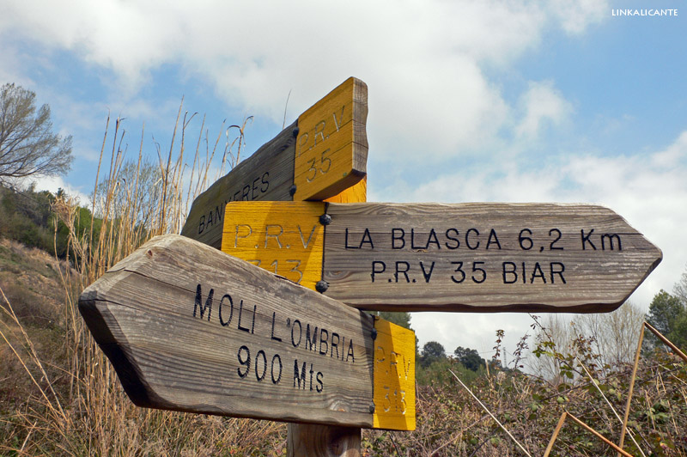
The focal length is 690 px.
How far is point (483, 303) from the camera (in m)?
0.915
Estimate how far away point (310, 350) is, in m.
0.839
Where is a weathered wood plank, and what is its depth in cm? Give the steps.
Location: (465, 253)
Edge pixels: (228, 246), (654, 264)
Size in pixels = √((654 - 228)² + (264 - 246)²) = 426 px
Real size ≈ 58.0 cm
Distance = focal length · real size / size in pixels = 690 · 58.0 / 426 = 93.9 cm
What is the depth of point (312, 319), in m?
0.851
